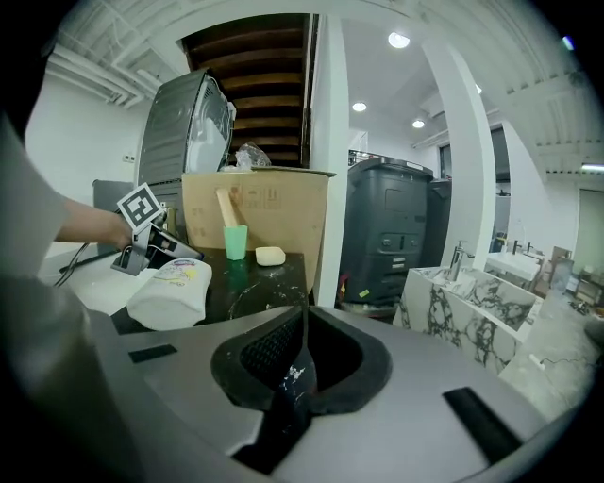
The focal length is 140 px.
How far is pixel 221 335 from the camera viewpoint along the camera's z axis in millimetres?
59

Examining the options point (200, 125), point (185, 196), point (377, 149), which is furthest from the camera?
point (377, 149)

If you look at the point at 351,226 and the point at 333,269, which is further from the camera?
the point at 351,226

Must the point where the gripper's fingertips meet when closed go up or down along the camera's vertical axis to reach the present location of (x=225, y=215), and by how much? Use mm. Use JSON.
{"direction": "up", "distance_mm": 112}

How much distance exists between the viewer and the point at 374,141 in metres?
3.784

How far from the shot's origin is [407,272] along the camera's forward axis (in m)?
0.821

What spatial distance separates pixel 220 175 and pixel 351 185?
79.1cm

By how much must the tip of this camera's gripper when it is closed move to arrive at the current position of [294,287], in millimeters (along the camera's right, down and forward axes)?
(-10, 45, 158)

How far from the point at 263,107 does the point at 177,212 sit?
62.18 inches

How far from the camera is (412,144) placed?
3.819 meters

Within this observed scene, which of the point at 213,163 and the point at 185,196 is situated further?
the point at 213,163

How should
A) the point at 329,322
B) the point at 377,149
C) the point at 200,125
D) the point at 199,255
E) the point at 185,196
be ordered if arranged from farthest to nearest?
the point at 377,149
the point at 200,125
the point at 185,196
the point at 199,255
the point at 329,322

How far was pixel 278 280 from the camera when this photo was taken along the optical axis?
285 mm

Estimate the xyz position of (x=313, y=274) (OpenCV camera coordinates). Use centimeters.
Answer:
(3.9, 14.4, 53.4)

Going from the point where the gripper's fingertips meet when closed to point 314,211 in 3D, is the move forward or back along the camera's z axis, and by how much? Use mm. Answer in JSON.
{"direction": "forward", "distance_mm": 338}

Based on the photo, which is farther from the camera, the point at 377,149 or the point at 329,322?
the point at 377,149

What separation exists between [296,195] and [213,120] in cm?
101.6

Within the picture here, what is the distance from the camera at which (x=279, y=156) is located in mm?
2046

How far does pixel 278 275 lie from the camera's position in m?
0.305

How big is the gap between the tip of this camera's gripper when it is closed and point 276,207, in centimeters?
36.1

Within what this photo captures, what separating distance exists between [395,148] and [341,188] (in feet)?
16.765

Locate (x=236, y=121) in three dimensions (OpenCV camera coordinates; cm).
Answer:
(-90.9, -155.9, 152.1)

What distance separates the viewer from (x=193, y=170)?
68.7cm

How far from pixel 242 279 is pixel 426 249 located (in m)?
1.148

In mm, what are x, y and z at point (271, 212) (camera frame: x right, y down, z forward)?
(-100, -73, 434)

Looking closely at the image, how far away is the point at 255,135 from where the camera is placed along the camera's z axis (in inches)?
70.18

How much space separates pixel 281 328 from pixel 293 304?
144mm
